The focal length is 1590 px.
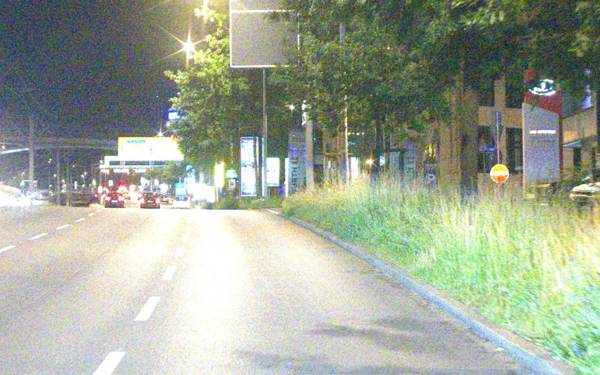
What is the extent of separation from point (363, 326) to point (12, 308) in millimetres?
3964

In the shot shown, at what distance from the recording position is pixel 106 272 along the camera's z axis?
23110 mm

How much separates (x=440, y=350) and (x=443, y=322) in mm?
2585

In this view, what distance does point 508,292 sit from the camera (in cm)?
1731

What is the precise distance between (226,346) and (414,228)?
14.3m

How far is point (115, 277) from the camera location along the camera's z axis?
22079 millimetres

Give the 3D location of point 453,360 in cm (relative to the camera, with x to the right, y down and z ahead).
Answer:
(124, 139, 1288)

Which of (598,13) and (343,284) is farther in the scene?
(343,284)

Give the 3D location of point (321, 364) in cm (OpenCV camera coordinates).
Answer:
(17, 138, 1250)

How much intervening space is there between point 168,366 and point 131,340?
1892 millimetres

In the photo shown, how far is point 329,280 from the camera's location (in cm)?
2185

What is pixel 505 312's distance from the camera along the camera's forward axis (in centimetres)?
1569

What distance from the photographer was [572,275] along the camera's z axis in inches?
588

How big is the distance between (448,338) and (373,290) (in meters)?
5.83

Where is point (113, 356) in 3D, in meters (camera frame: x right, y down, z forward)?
(-1.51, 1.35, 12.82)

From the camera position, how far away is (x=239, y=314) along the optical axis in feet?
55.6

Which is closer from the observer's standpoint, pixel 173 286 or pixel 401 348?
pixel 401 348

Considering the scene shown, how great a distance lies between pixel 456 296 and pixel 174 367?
6.59 metres

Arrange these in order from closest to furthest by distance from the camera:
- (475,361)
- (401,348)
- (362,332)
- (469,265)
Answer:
(475,361)
(401,348)
(362,332)
(469,265)

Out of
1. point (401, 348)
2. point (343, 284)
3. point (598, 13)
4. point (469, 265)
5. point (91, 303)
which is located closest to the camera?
point (401, 348)

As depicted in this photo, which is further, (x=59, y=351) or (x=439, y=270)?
(x=439, y=270)

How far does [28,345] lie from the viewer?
13.7 meters

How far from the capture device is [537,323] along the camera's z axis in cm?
1418
